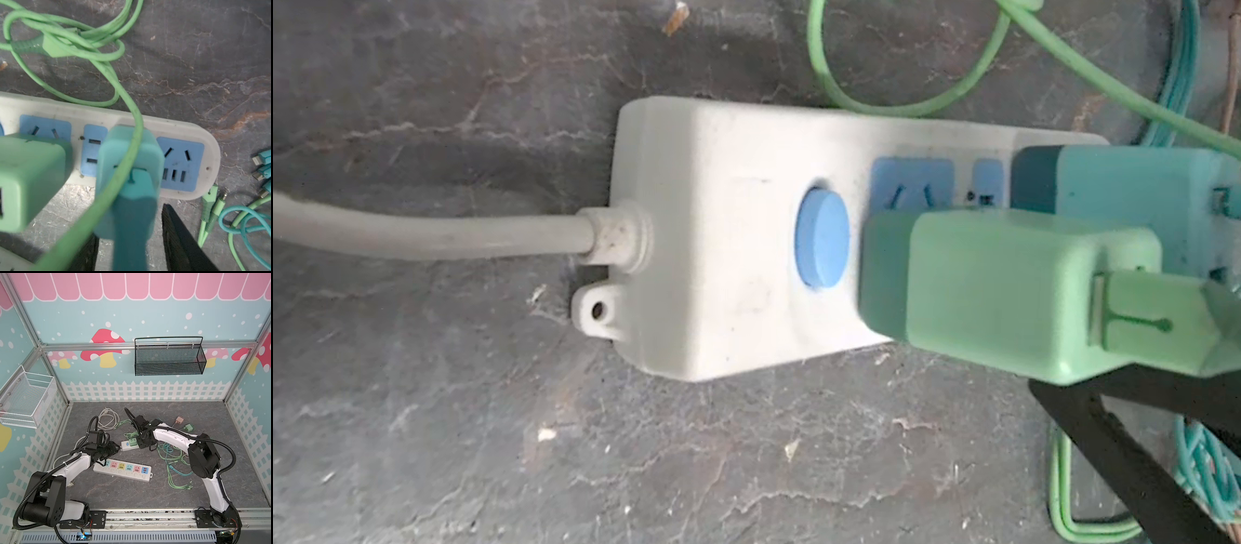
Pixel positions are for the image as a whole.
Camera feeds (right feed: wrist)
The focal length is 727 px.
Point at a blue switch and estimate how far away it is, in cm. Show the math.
Location: (823, 239)
Opposite edges: (822, 187), (822, 288)
Span in pixels = 288 - 187 = 101 px
Real span ≈ 2.0 cm
Distance = focal length · real span / span in pixels = 727 · 2.0 / 101 = 14.4 cm
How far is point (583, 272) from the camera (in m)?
0.155
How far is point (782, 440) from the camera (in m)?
0.195
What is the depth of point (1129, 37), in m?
0.308
